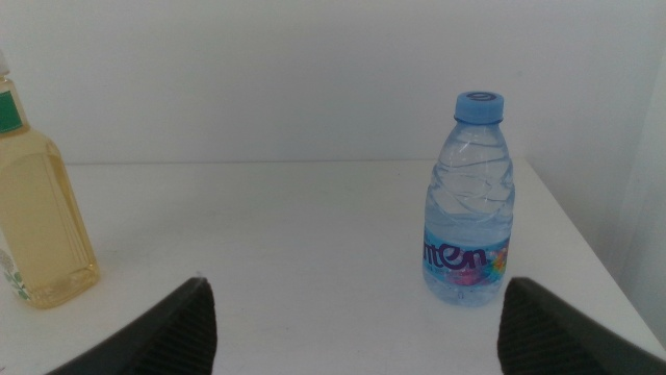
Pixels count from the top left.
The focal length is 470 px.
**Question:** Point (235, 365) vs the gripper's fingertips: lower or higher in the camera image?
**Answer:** Point (235, 365) is lower in the camera image.

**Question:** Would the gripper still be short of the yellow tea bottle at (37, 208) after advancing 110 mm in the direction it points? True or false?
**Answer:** True.

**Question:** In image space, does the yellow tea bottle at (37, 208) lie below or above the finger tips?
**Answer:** The yellow tea bottle at (37, 208) appears above the finger tips in the photo.

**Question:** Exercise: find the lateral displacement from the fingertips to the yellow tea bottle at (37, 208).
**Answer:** Around 233 mm to the left.

